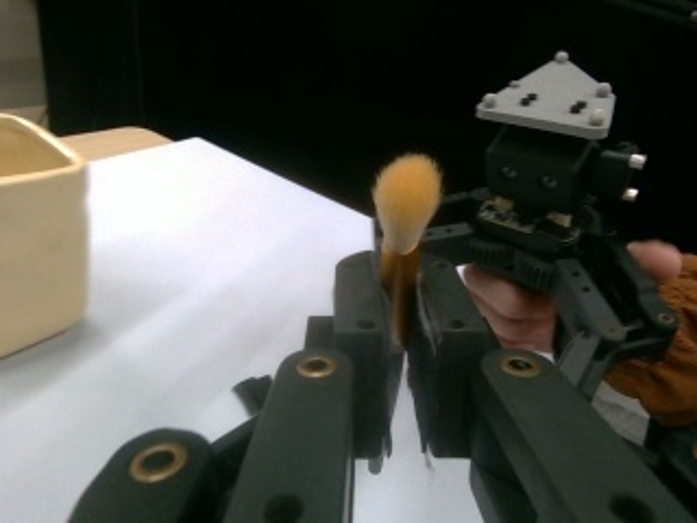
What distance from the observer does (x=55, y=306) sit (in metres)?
0.266

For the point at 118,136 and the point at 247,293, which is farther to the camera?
the point at 118,136

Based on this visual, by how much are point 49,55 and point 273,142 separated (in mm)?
655

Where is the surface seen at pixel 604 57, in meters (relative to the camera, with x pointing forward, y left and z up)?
(0.714, -0.388, 0.309)

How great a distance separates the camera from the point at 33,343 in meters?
0.269

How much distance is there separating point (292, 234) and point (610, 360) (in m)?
0.341

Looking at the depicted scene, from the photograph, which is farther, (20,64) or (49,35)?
(20,64)

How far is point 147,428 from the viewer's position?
25.1 cm

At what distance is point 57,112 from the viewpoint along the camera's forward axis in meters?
1.279

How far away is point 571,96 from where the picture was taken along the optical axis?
0.221m

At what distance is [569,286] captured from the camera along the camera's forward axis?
0.199 m

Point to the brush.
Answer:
[404,232]

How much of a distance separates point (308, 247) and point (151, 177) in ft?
0.604

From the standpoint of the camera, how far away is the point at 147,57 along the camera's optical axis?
1205 mm

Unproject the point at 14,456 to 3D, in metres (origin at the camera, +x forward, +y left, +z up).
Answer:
(0.219, 0.157, -0.092)

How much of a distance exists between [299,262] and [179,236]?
0.352 ft

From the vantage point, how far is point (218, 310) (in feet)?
1.136

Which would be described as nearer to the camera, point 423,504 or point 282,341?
point 423,504
